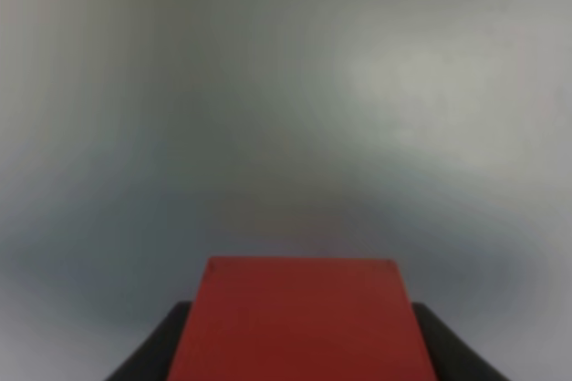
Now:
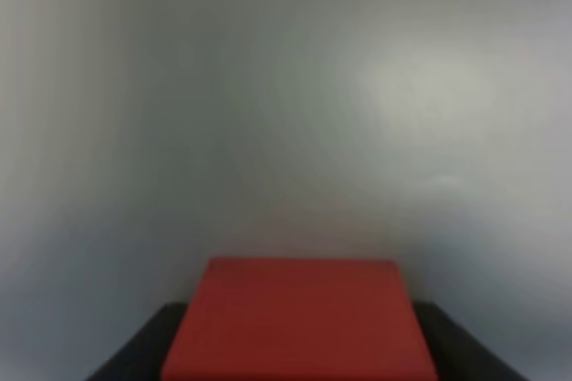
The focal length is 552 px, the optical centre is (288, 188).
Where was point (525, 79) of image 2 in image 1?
[464, 49]
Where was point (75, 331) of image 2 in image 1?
[95, 253]
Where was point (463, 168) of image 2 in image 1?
[415, 120]
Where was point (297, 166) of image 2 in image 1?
[283, 116]
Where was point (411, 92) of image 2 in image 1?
[375, 57]
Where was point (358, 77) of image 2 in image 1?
[333, 43]
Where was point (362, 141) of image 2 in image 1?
[335, 97]
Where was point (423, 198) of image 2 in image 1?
[383, 145]
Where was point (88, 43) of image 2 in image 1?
[117, 10]
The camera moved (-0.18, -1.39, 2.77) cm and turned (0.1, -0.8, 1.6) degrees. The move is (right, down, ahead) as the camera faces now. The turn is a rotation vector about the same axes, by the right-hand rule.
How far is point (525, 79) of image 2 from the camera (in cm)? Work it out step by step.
In image 1: (464, 49)
Lens distortion: small
Without the rotation = (464, 49) rotated by (-0.1, 0.8, -1.6) degrees = (468, 44)
Parallax in x = 468 − 525 = -57 px
Pixels from centre = 468 − 288 = 180 px
Depth = (focal length × move right − pixels from centre × move ahead) / parallax = (552 × (-0.18) − 180 × 2.77) / (-57) = (-99.36 − 498.6) / (-57) = -597.96 / (-57) = 10.5 cm
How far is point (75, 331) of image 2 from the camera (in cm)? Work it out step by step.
In image 1: (95, 253)
Lens distortion: small
Without the rotation = (95, 253) rotated by (-0.1, 0.8, -1.6) degrees = (105, 259)
Parallax in y = 259 − 331 = -72 px
Pixels from centre = 259 − 188 = 71 px
Depth = (focal length × move down − pixels from centre × move ahead) / parallax = (552 × (-1.39) − 71 × 2.77) / (-72) = (-767.28 − 196.67) / (-72) = -963.95 / (-72) = 13.4 cm
